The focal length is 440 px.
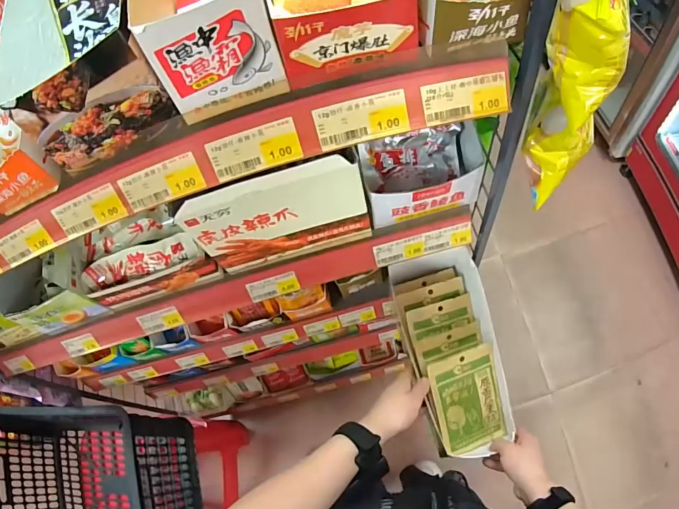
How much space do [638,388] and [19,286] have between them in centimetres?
164.4

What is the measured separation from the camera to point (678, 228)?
1.218m

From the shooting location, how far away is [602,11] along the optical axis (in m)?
0.167

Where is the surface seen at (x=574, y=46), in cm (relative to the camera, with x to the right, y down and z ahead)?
(13.2, -12.4, 20.8)

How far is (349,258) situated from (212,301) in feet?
0.570

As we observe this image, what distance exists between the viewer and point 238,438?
125.0 centimetres

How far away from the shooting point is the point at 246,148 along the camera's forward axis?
0.278 metres

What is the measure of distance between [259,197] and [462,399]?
1.200 ft

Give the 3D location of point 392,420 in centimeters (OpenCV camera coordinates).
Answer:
(5.5, 17.9, 44.9)

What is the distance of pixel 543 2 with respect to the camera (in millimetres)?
217

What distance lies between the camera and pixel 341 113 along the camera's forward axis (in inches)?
10.74

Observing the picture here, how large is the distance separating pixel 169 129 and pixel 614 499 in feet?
5.001

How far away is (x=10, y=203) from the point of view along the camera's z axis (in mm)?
267

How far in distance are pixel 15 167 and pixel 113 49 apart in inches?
4.73

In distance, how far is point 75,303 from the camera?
43.8 cm

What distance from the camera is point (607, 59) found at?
0.200 metres

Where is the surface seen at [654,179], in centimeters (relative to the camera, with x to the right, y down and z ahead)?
(115.0, -30.1, 130.7)

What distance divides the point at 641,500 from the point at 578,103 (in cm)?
143.8
